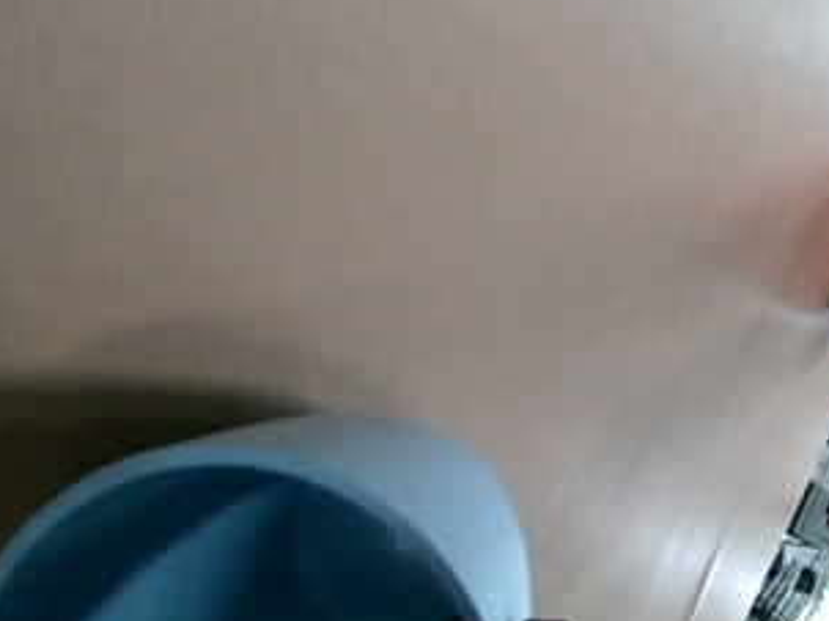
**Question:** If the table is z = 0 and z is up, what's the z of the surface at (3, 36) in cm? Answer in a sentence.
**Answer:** It's 0.0 centimetres up.

